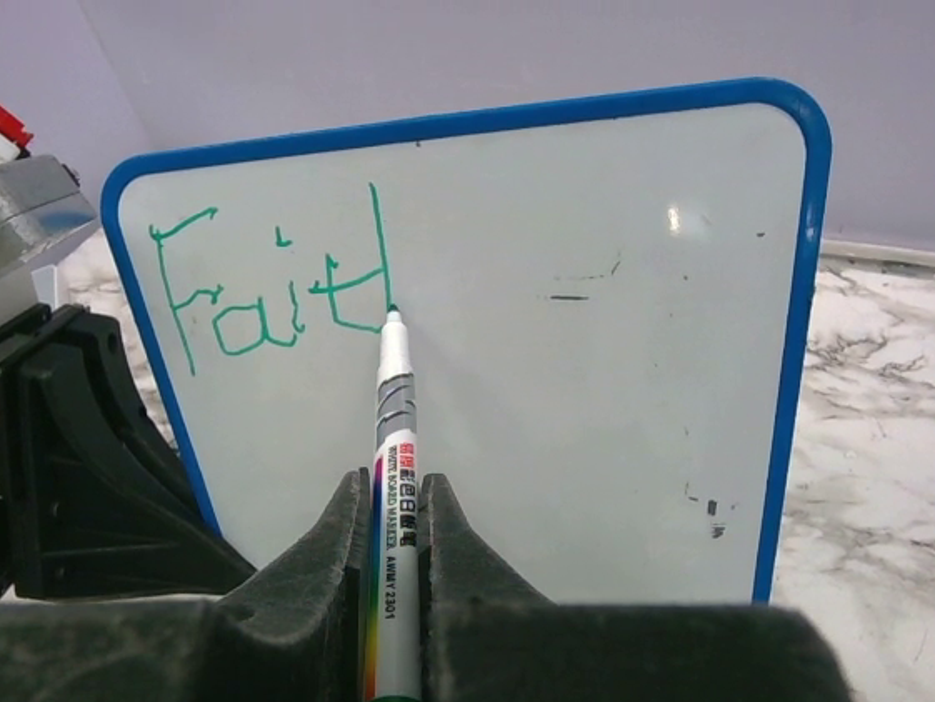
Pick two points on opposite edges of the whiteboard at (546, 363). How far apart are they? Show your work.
Physical size ≈ 20.8 cm
Edges: (167, 407), (805, 334)
Size in pixels = √((805 − 167)² + (407 − 334)²) = 642 px
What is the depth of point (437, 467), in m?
0.227
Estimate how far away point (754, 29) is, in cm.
45.1
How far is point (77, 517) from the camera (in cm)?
23.7
